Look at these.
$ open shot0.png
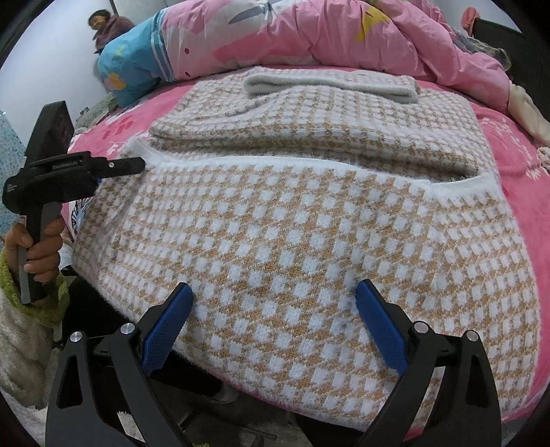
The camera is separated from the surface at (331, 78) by 8 inches.
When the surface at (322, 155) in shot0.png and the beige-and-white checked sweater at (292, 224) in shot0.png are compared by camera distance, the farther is the surface at (322, 155) in shot0.png.
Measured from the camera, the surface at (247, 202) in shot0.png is 5 inches away.
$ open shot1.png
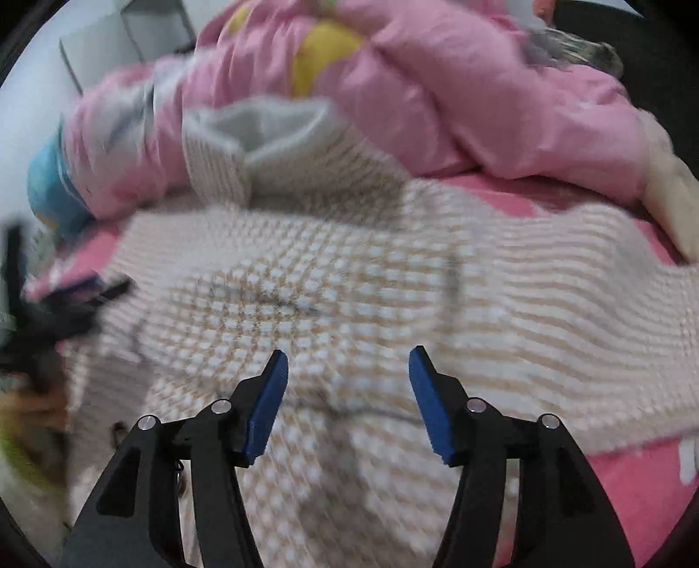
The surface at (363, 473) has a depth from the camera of 5 inches.
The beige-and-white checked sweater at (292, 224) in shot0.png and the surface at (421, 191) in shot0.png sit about 4 inches from each other.
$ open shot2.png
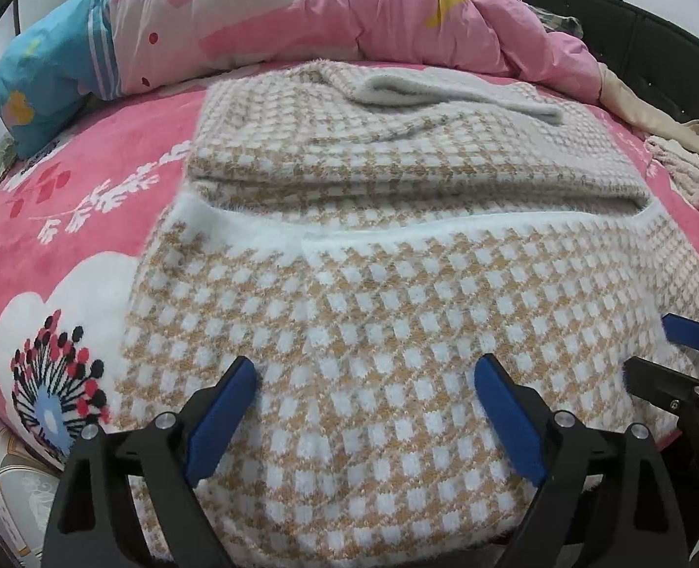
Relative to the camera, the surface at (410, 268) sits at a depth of 5 inches.
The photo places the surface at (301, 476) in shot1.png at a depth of 5 inches.
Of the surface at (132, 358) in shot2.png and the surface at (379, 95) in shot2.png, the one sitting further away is the surface at (379, 95) in shot2.png.
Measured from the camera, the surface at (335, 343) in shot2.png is 4 inches away.
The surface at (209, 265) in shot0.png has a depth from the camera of 5 inches.
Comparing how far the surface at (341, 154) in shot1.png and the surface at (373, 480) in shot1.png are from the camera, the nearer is the surface at (373, 480) in shot1.png.
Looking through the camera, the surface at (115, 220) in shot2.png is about 7 inches away.
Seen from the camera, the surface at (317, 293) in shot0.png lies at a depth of 4 inches.
